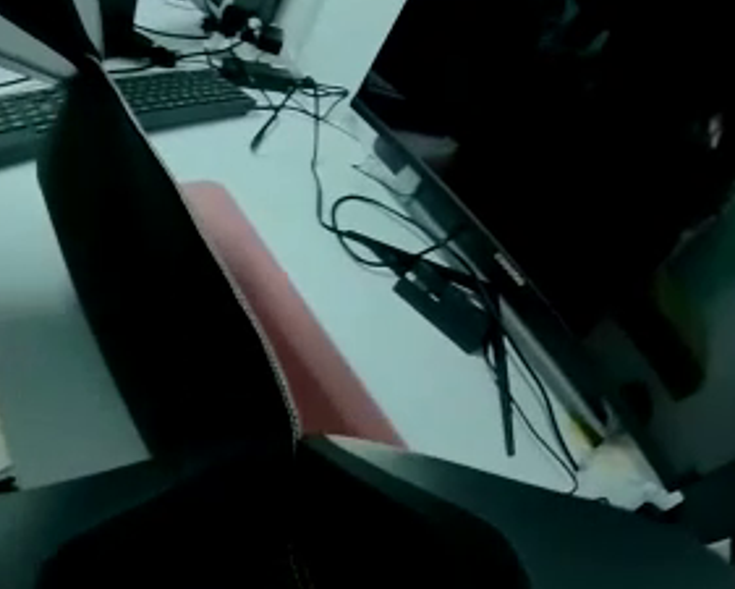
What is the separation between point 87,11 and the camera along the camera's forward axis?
14.6 cm

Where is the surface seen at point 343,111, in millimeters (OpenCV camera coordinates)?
(-38, -342, 687)

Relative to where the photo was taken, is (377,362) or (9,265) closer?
(9,265)

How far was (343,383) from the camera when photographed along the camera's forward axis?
1.204 ft

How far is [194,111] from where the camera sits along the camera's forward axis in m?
0.471

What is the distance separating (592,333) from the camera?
0.407 meters

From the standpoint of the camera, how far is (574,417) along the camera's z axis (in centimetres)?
50.5

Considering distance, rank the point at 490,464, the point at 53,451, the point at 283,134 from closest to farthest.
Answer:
the point at 53,451
the point at 490,464
the point at 283,134

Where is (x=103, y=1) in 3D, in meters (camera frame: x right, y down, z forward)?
(-0.403, -0.452, 0.424)

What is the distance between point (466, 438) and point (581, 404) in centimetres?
22.0

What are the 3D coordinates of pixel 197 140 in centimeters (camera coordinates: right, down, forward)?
(-22.3, -20.3, 46.3)

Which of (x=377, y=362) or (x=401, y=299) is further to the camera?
(x=401, y=299)

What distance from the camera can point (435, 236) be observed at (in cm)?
58.2

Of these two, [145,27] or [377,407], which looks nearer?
[377,407]

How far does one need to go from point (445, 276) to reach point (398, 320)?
96 millimetres

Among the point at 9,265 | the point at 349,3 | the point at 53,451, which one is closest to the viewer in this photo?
the point at 53,451

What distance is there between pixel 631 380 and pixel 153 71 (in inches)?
29.90

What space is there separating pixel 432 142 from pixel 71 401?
45.3cm

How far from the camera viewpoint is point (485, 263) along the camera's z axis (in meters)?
0.570

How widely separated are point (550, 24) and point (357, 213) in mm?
324

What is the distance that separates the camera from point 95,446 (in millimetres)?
233

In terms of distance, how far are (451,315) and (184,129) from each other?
0.425 metres

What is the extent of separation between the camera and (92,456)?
0.229 meters
